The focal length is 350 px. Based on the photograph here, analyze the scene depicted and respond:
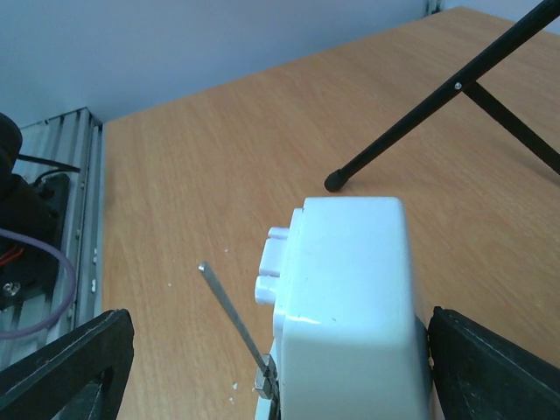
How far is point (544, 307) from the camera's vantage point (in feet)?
0.81

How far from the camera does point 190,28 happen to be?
591 millimetres

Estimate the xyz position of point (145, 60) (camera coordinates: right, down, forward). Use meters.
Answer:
(-0.233, -0.259, 0.603)

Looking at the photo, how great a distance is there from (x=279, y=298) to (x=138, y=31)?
0.63m

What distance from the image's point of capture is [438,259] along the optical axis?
28.9 cm

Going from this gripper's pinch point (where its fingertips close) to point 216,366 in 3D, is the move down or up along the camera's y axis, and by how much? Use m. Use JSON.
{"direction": "down", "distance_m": 0.087}

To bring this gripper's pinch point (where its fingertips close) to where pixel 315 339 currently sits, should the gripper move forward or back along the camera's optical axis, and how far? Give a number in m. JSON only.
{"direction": "back", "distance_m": 0.018}

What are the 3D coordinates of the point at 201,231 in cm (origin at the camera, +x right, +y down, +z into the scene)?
(-8.0, 2.5, 36.3)

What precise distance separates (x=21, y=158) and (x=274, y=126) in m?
0.31

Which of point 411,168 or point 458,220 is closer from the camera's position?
point 458,220

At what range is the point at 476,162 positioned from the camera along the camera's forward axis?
0.36 m

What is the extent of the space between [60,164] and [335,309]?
445 mm

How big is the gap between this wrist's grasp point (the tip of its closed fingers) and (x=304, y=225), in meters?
0.03

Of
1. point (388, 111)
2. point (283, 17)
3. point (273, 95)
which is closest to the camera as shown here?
point (388, 111)

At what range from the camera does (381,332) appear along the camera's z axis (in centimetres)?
7.4

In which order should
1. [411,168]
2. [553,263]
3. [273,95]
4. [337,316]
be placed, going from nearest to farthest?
[337,316] → [553,263] → [411,168] → [273,95]

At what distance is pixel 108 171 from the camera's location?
475 mm

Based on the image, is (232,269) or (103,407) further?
(232,269)

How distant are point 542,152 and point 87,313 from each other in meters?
0.42

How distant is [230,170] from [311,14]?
404 mm

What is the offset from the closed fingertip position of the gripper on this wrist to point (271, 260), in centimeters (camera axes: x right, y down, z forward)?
(-0.2, -1.9, 0.2)

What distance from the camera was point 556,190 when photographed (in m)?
0.32

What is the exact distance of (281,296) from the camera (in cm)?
8.5

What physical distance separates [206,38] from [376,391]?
25.63 inches

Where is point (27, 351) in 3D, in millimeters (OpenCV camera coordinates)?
(-219, 126, 298)

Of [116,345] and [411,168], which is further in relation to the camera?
[411,168]

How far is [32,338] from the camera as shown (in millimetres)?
305
